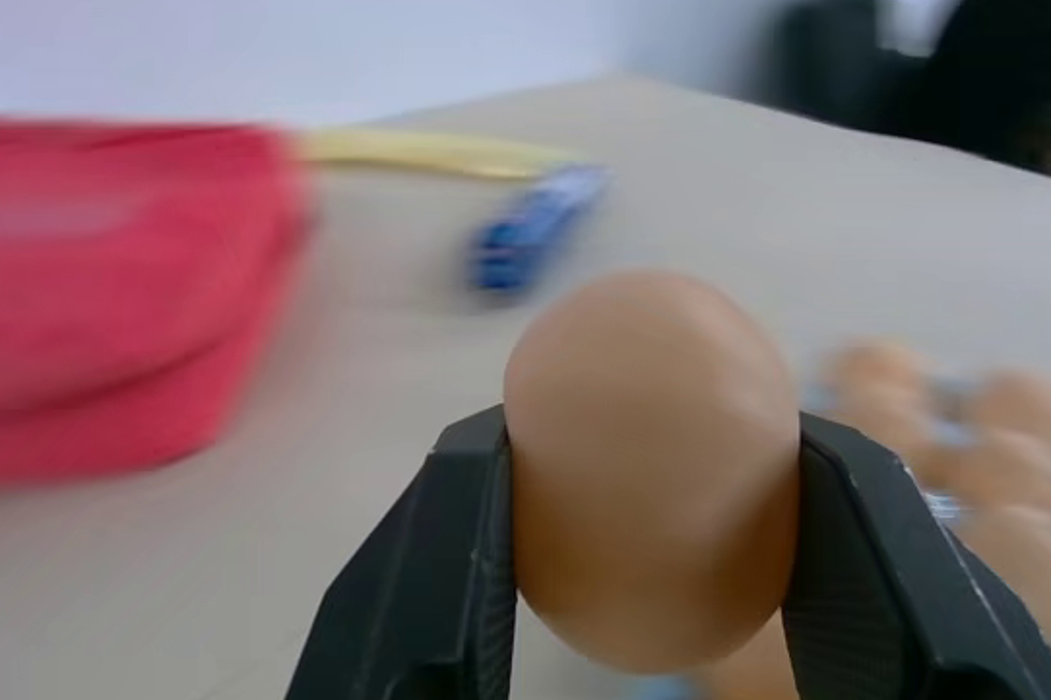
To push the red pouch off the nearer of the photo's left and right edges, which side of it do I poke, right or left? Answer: right
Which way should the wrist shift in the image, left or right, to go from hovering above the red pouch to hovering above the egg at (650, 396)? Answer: right
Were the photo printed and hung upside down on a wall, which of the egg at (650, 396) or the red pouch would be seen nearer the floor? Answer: the red pouch
